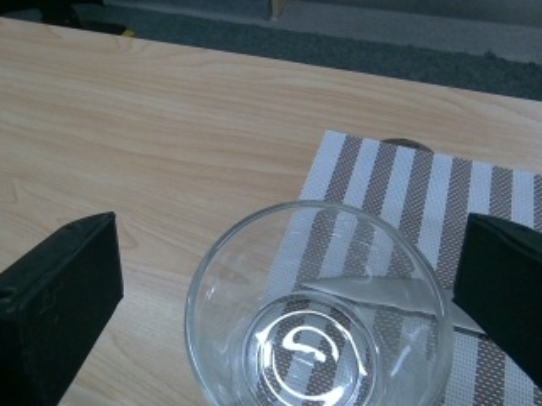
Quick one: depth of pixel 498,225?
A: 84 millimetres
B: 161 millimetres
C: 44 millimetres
A
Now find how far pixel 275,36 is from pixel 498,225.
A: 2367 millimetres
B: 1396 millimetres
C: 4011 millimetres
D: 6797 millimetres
B
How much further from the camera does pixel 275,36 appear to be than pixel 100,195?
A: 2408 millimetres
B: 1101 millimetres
B
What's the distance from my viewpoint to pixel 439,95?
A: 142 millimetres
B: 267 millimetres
B
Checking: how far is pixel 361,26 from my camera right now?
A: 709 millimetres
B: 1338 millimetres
B
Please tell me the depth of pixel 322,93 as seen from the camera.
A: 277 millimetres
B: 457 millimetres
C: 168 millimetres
A
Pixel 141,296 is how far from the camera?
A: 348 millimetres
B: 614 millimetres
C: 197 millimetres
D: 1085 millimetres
C
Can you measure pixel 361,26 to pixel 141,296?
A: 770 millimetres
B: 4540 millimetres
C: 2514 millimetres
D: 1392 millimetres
D
